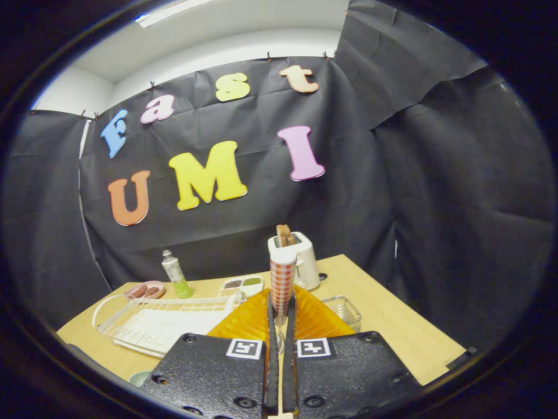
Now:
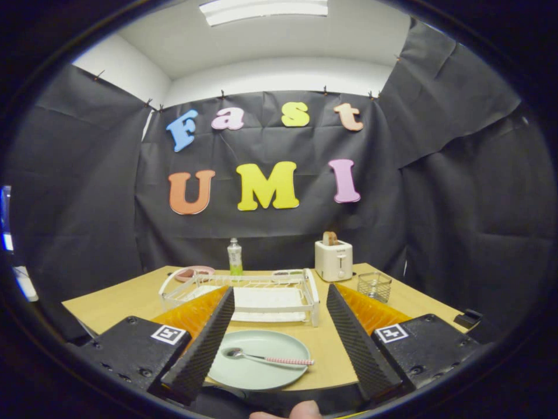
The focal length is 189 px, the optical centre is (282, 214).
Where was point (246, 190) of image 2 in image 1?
[183, 185]
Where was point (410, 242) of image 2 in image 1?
[398, 218]
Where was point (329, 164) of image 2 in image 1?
[279, 135]
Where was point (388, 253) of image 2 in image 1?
[371, 236]
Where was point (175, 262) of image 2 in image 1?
[136, 277]
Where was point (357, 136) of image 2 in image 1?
[311, 98]
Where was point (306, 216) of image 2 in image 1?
[260, 204]
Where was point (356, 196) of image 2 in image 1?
[319, 170]
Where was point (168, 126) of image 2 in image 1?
[102, 133]
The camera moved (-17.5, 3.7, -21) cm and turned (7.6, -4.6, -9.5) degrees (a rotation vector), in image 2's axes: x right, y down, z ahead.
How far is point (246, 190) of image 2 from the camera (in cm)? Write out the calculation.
Same point in image 1: (183, 185)
Lens distortion: too large to triangulate
Depth ≈ 106.3 cm
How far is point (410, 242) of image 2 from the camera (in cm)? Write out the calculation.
Same point in image 1: (398, 218)
Lens distortion: too large to triangulate
Depth ≈ 98.1 cm
